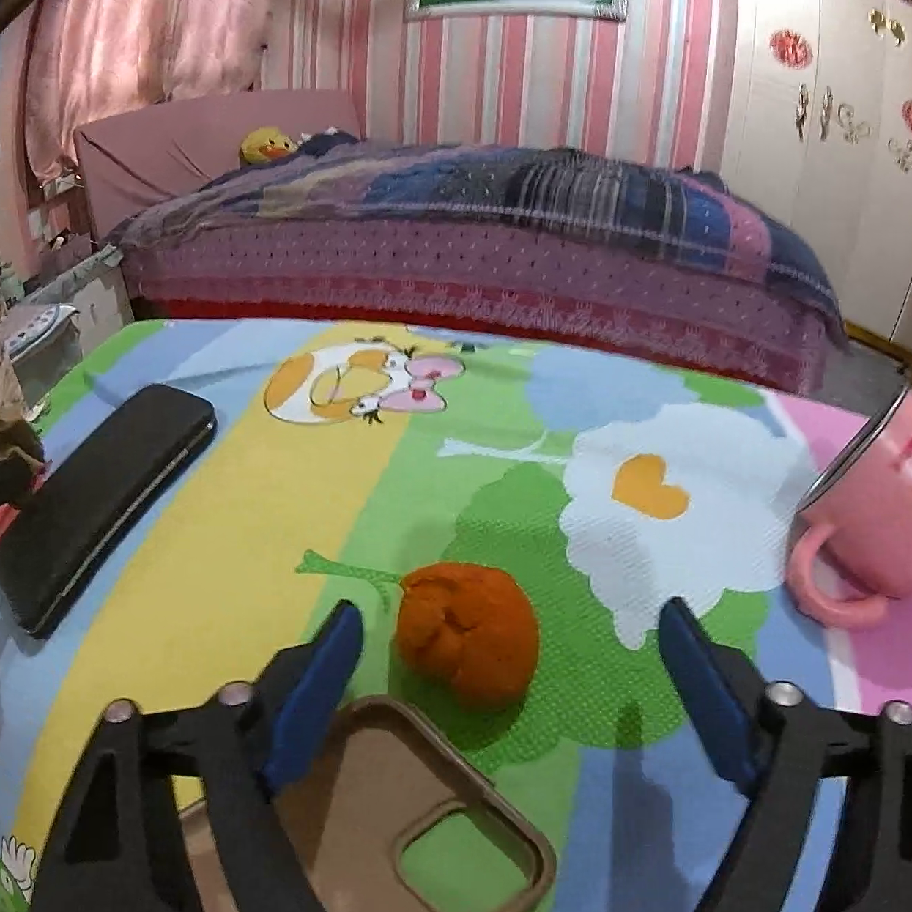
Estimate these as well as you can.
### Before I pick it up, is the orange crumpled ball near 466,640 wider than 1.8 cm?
Yep

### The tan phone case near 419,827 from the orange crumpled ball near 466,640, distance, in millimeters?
Roughly 56 mm

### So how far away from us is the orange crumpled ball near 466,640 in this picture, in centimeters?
Roughly 11.4 cm

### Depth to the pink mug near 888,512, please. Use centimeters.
Roughly 12.0 cm

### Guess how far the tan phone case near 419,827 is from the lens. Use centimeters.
Roughly 9.2 cm

